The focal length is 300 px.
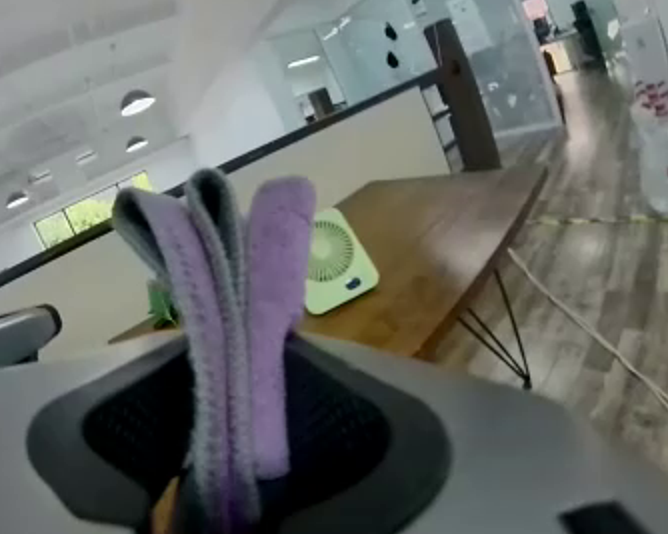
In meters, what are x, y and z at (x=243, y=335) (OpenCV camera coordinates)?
(-0.027, 0.022, 0.091)

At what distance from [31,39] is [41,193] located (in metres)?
3.145

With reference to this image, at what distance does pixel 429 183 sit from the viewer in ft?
2.891

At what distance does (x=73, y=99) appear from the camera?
3.068 m

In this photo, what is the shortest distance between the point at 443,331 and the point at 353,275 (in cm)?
17.6

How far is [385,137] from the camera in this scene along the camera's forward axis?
1.145 metres

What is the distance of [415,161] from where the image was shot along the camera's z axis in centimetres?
126.5

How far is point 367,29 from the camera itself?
361.8 centimetres

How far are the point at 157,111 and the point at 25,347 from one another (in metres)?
6.122

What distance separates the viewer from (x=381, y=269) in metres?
0.595

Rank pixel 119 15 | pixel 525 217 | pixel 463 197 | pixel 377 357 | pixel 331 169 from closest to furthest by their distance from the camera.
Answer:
pixel 377 357 < pixel 525 217 < pixel 463 197 < pixel 331 169 < pixel 119 15

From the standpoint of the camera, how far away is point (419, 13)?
55.91 inches

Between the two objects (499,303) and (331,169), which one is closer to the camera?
(331,169)

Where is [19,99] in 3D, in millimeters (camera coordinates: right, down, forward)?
(-4338, -2113, 2247)

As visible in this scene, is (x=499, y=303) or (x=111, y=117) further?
(x=111, y=117)

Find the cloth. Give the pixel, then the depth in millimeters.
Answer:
(229, 307), 88 millimeters

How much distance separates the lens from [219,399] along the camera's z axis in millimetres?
87

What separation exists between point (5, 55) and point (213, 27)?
2.814m
